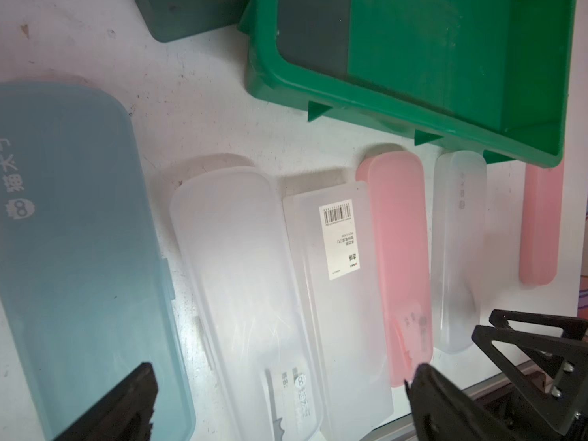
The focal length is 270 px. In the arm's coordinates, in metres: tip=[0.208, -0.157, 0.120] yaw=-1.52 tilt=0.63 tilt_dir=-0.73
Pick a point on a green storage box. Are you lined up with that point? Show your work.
Green storage box: pixel (443, 70)
Where the gripper would land if it went straight down: (216, 301)
Gap right in the picture ≈ 0.248 m
Gap up in the picture ≈ 0.203 m
Picture right, in the arm's axes = (cos(yaw), sin(yaw)) = (cos(-1.52), sin(-1.52)) = (0.051, -0.999)
Picture up, in the arm's axes = (-sin(yaw), cos(yaw)) = (0.999, 0.051)
Move = gap right * picture right + gap up * picture up = 0.248 * (0.051, -0.999) + 0.203 * (0.999, 0.051) = (0.215, -0.237) m
Goal = tip + move = (0.208, -0.157) + (0.215, -0.237) = (0.423, -0.394) m
Distance to move = sqrt(0.215^2 + (-0.237)^2) = 0.320 m
Lined up (within 0.02 m)? 0.320 >= 0.02, so no
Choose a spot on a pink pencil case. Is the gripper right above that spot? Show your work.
Pink pencil case: pixel (393, 172)
Where the gripper would land if it went straight down: (216, 301)
Gap right in the picture ≈ 0.162 m
Gap up in the picture ≈ 0.093 m
Picture right, in the arm's axes = (cos(yaw), sin(yaw)) = (cos(-1.52), sin(-1.52)) = (0.051, -0.999)
Picture up, in the arm's axes = (-sin(yaw), cos(yaw)) = (0.999, 0.051)
Move = gap right * picture right + gap up * picture up = 0.162 * (0.051, -0.999) + 0.093 * (0.999, 0.051) = (0.101, -0.157) m
Goal = tip + move = (0.208, -0.157) + (0.101, -0.157) = (0.309, -0.314) m
Distance to move = sqrt(0.101^2 + (-0.157)^2) = 0.187 m
Lined up (within 0.02 m)? 0.187 >= 0.02, so no
